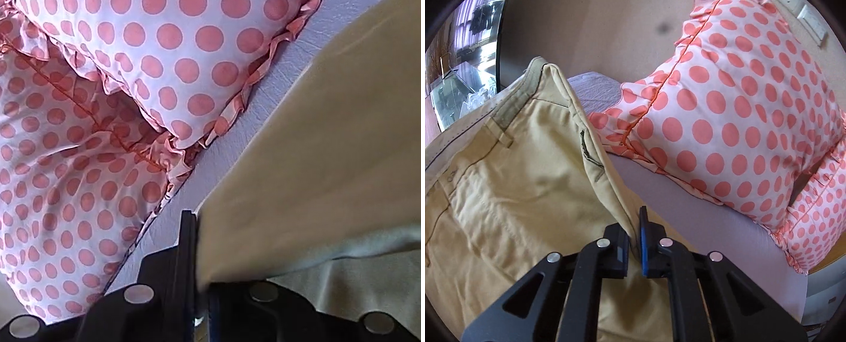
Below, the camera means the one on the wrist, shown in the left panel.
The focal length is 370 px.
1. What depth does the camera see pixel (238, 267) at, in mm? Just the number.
99
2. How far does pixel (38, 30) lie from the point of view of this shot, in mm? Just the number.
503
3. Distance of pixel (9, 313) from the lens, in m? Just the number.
0.909
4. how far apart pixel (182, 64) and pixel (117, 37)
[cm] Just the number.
8.8
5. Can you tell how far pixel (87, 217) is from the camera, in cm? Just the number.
53.3
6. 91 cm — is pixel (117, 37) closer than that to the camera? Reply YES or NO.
YES
